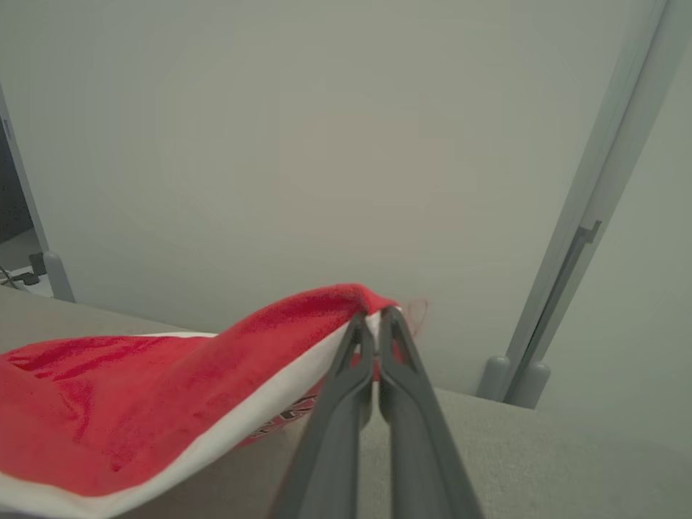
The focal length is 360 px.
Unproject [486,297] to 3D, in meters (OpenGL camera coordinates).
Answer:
(0.199, -0.053, -0.486)

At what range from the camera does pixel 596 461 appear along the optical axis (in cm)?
27.7

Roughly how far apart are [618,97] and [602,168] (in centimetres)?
7.4

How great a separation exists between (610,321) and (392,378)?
56.2 centimetres

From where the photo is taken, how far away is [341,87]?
429mm

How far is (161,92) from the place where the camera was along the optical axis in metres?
0.488

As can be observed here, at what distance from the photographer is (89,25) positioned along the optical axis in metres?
0.474

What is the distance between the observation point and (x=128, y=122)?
51.8 cm

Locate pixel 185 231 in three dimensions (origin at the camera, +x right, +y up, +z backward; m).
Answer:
(-0.247, 0.043, -0.570)

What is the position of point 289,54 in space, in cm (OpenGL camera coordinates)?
(-6.4, 23.4, -42.9)

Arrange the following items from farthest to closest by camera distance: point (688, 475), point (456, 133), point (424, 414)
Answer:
1. point (456, 133)
2. point (688, 475)
3. point (424, 414)

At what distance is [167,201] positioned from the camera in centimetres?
55.6

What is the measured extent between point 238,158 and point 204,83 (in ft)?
0.309

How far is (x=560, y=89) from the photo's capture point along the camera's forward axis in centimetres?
37.0

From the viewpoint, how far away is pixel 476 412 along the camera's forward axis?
1.049 ft

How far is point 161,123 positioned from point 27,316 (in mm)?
285

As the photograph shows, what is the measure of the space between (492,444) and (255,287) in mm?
418

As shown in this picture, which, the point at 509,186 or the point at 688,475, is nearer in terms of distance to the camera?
the point at 688,475

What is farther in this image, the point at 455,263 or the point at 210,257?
the point at 210,257

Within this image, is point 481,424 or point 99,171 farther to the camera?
point 99,171

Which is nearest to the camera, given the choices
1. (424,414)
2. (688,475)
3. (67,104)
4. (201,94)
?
(424,414)

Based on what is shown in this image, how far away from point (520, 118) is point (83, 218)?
26.43 inches

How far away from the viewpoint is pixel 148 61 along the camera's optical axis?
1.559ft
